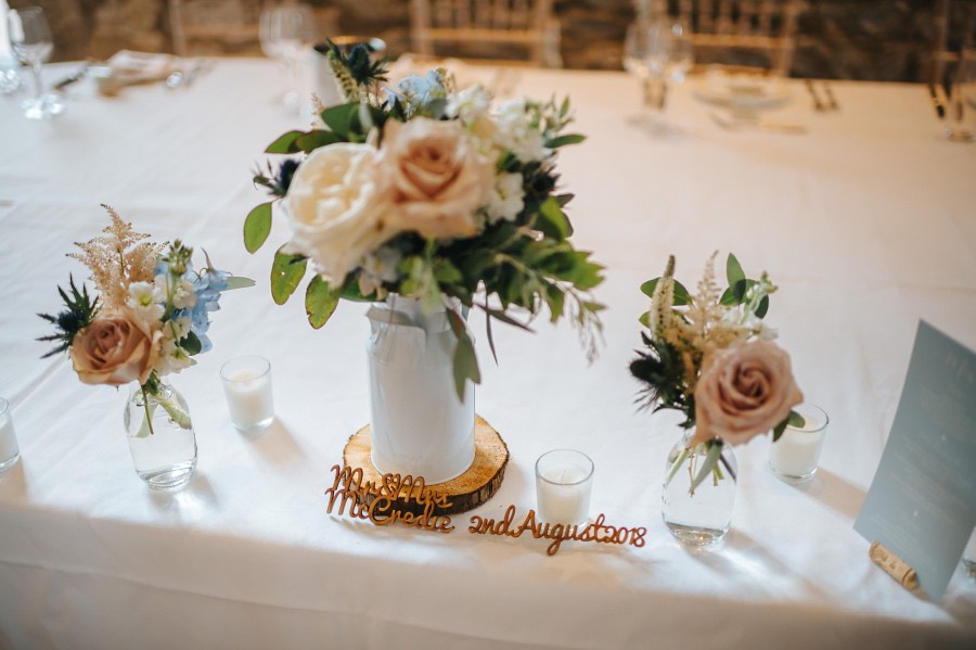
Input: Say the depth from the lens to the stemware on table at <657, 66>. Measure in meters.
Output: 2.270
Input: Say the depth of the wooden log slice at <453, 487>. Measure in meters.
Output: 1.254
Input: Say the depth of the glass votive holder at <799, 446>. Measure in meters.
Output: 1.280
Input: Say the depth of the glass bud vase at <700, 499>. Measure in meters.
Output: 1.209
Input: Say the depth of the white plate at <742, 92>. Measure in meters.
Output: 2.322
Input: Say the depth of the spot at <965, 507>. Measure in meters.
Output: 1.119
